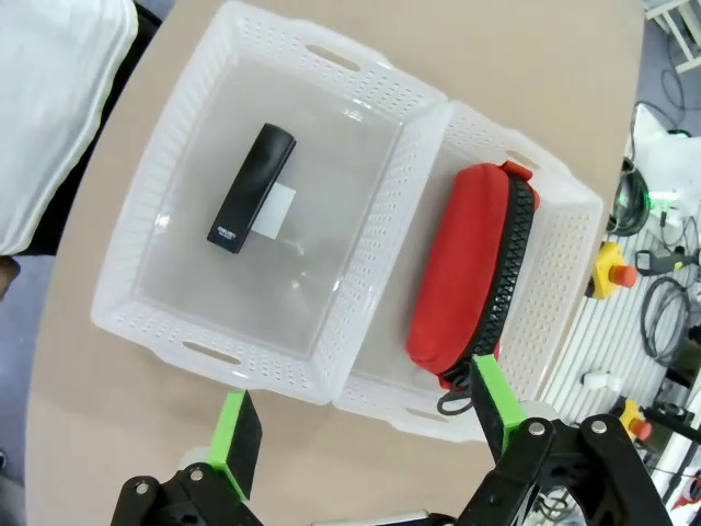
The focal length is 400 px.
Of the point at <225, 364> and the point at <13, 295>, nearest the camera position is the point at <225, 364>.
Of the point at <380, 107> and the point at <219, 15>, nearest the camera position is the point at <219, 15>.
By my estimate, the point at <300, 185> is 37.2 centimeters from the camera.
The point at <565, 302> appears at a camera distance of 36.6 centimeters.
